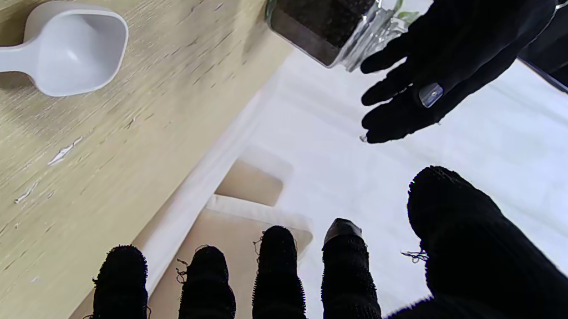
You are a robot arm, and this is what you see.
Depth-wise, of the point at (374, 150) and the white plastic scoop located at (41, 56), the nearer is the white plastic scoop located at (41, 56).
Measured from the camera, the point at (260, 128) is 697 mm away.
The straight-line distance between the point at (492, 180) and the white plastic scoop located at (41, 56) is 922 mm.
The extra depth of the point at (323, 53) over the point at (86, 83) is 258 mm.
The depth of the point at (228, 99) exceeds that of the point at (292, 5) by 132 mm.
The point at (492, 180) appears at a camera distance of 789 mm.
